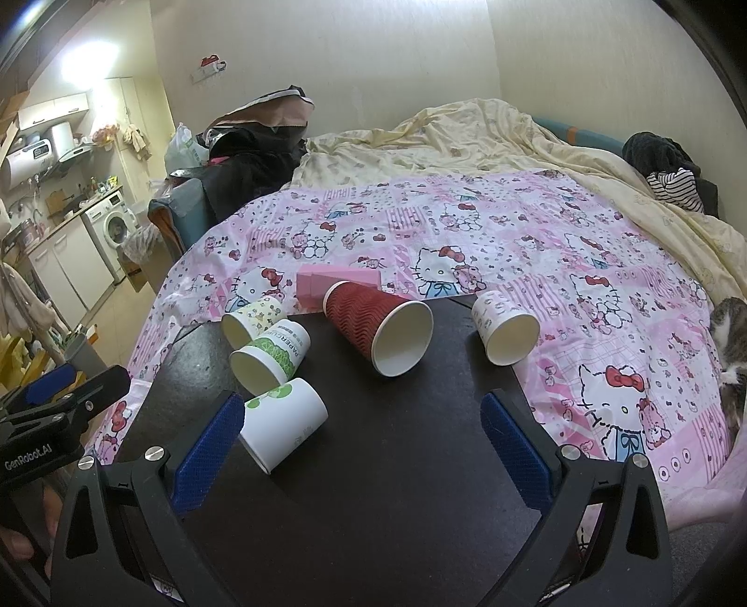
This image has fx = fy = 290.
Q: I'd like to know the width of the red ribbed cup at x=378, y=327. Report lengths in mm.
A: 73 mm.
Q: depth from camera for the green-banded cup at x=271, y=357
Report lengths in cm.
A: 28.4 cm.
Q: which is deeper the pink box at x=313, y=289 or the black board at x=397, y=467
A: The pink box.
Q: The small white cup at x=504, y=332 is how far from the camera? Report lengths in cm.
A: 27.8 cm.
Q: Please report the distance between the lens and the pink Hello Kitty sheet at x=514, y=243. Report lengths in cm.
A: 48.0 cm.
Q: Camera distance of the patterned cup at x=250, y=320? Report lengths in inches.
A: 13.3 in.
